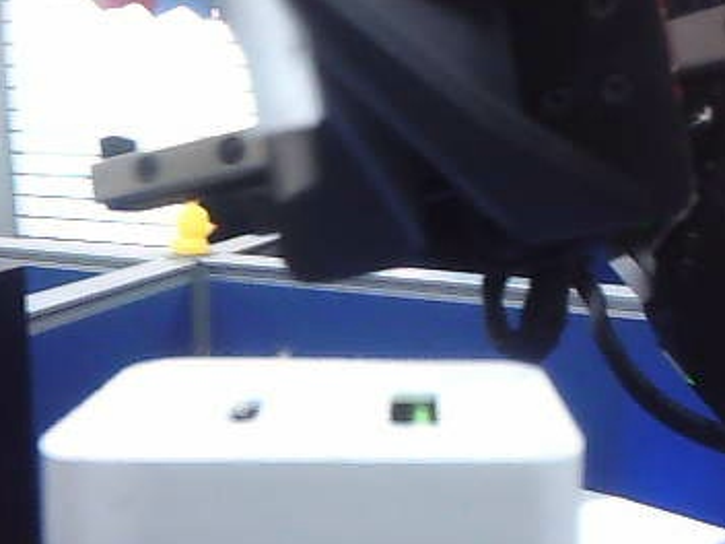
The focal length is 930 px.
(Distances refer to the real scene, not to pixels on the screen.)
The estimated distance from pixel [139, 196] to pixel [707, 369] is 17cm.
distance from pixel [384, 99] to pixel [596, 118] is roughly 5cm
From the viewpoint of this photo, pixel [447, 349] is 89cm away.
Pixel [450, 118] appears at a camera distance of 14cm.
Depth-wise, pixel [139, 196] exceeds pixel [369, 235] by 6cm.
